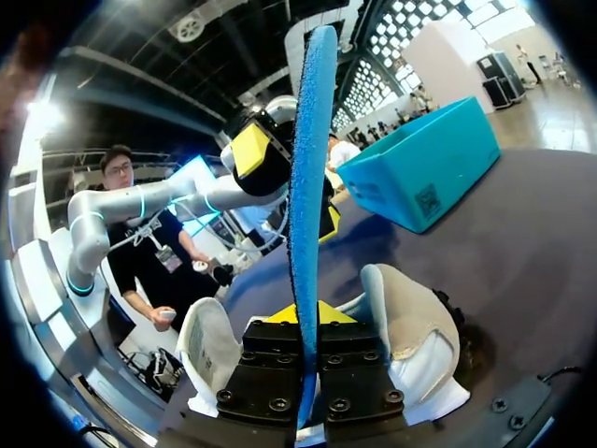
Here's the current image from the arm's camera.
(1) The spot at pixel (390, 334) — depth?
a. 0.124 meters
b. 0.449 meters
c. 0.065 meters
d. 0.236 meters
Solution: c
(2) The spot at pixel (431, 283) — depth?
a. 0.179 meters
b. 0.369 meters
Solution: a
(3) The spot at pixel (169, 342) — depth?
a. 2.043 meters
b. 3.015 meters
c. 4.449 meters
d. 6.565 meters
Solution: a
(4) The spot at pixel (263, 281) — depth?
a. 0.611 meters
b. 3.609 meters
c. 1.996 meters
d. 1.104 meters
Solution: a
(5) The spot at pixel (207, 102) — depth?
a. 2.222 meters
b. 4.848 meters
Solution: b
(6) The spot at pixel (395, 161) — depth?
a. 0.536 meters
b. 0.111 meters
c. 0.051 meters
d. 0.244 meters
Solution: d
